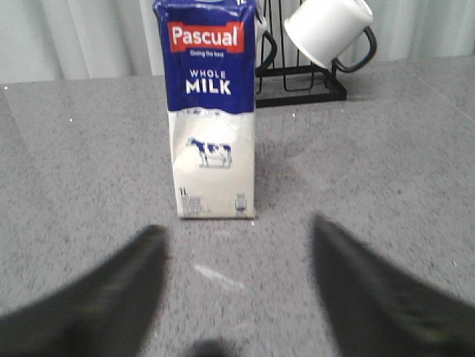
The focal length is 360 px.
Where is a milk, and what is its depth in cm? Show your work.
Pixel: (206, 35)
Edge pixels: (168, 108), (254, 108)
Apparent span = 254 − 168 = 86 px
Actual span ≈ 6.8 cm
Depth = focal length × actual span ÷ apparent span = 360 × 6.8 ÷ 86 = 28.5 cm
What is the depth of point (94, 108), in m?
0.584
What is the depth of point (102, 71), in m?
0.697
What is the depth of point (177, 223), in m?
0.350
